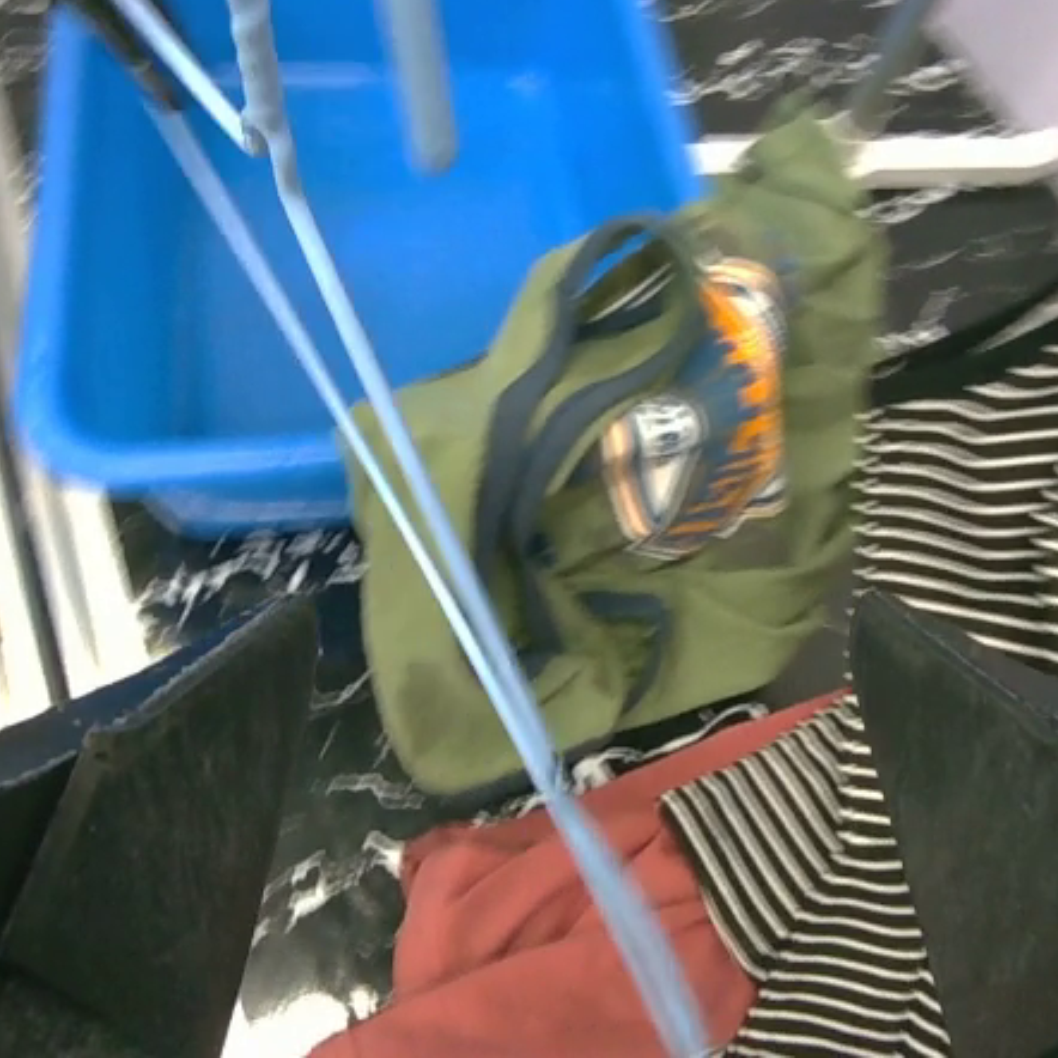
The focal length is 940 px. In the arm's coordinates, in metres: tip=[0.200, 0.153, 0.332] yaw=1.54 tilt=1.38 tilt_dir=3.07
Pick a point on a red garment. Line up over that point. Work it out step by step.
Red garment: at (506, 968)
Spot straight below the gripper: (458, 857)
Gap right in the picture ≈ 0.021 m
Gap up in the picture ≈ -0.041 m
Picture right, in the arm's axes = (cos(yaw), sin(yaw)) = (cos(1.54), sin(1.54)) = (0.031, 1.000)
Picture up, in the arm's axes = (-sin(yaw), cos(yaw)) = (-1.000, 0.031)
Move = gap right · picture right + gap up · picture up = 0.021 · (0.031, 1.000) + (-0.041) · (-1.000, 0.031) = (0.042, 0.020) m
Target = tip + move = (0.200, 0.153) + (0.042, 0.020) = (0.242, 0.173) m
Distance to move = √(0.042² + 0.020²) = 0.047 m
Already lined up (within 0.02 m)? 0.047 ≥ 0.02, so no
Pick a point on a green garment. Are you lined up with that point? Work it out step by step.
Green garment: at (640, 460)
Spot straight below the gripper: (458, 857)
Gap right in the picture ≈ 0.061 m
Gap up in the picture ≈ 0.151 m
Picture right, in the arm's axes = (cos(yaw), sin(yaw)) = (cos(1.54), sin(1.54)) = (0.031, 1.000)
Picture up, in the arm's axes = (-sin(yaw), cos(yaw)) = (-1.000, 0.031)
Move = gap right · picture right + gap up · picture up = 0.061 · (0.031, 1.000) + 0.151 · (-1.000, 0.031) = (-0.149, 0.066) m
Target = tip + move = (0.200, 0.153) + (-0.149, 0.066) = (0.051, 0.219) m
Distance to move = √((-0.149)² + 0.066²) = 0.163 m
Lined up (within 0.02 m)? 0.163 ≥ 0.02, so no
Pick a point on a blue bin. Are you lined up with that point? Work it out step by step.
Blue bin: at (161, 393)
Spot straight below the gripper: (458, 857)
Gap right in the picture ≈ -0.165 m
Gap up in the picture ≈ 0.220 m
Picture right, in the arm's axes = (cos(yaw), sin(yaw)) = (cos(1.54), sin(1.54)) = (0.031, 1.000)
Picture up, in the arm's axes = (-sin(yaw), cos(yaw)) = (-1.000, 0.031)
Move = gap right · picture right + gap up · picture up = -0.165 · (0.031, 1.000) + 0.220 · (-1.000, 0.031) = (-0.225, -0.158) m
Target = tip + move = (0.200, 0.153) + (-0.225, -0.158) = (-0.025, -0.005) m
Distance to move = √((-0.225)² + (-0.158)²) = 0.275 m
Lined up (within 0.02 m)? 0.275 ≥ 0.02, so no
